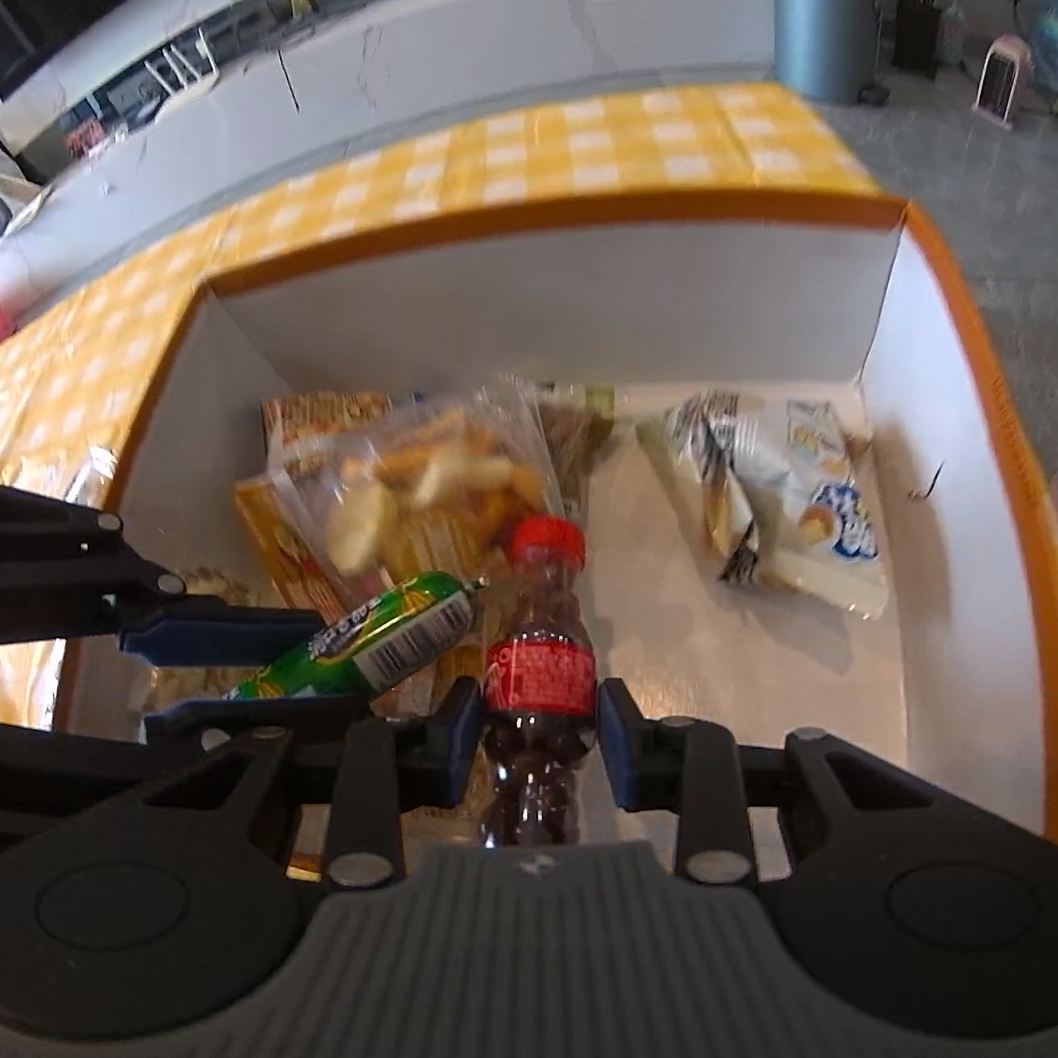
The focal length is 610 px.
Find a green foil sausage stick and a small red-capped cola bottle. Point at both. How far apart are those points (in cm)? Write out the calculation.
Green foil sausage stick: pixel (403, 630), depth: about 16.9 cm
Small red-capped cola bottle: pixel (539, 688), depth: about 12.4 cm
Gap in the image plane: about 3.9 cm
Depth gap = 16.9 - 12.4 = 4.5 cm
Total distance = sqrt(gap in the image plane^2 + depth gap^2) = sqrt(3.9^2 + 4.5^2) = 6.0 cm
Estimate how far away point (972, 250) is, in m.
0.774
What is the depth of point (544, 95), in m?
1.172
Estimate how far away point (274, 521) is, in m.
0.212
